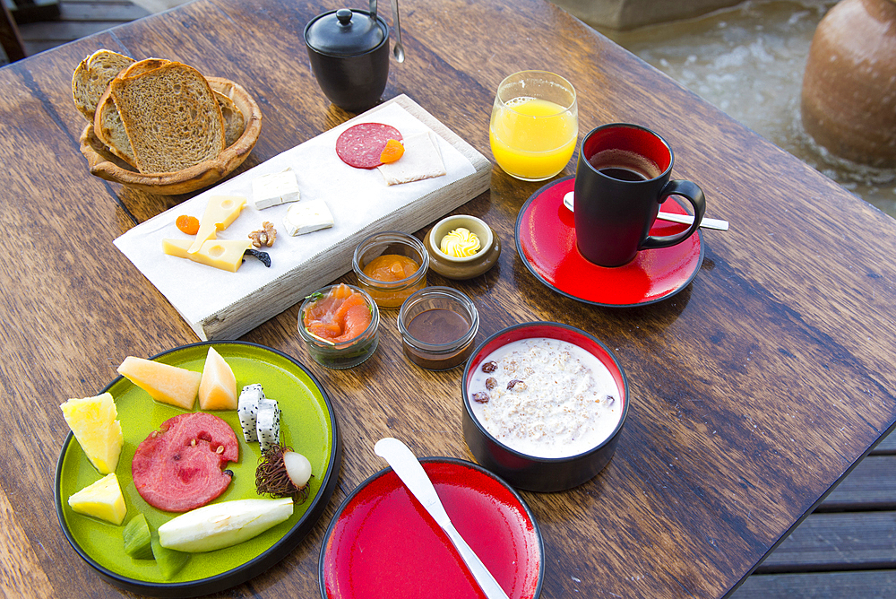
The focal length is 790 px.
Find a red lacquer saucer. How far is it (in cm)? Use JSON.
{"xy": [593, 278], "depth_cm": 67.5}
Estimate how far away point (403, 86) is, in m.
0.875
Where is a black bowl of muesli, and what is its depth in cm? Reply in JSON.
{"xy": [543, 404], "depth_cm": 56.5}
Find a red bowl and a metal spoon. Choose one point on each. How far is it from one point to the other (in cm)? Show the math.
Red bowl: at (530, 464), depth ~ 53.5 cm
Metal spoon: at (665, 216), depth ~ 70.2 cm
Offset in the image plane ~ 23.1 cm
Depth offset = 70.2 - 53.5 = 16.7 cm
Distance = sqrt(offset in the image plane**2 + depth offset**2) = sqrt(23.1**2 + 16.7**2) = 28.5 cm
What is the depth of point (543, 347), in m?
0.596
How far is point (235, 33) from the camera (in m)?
0.945
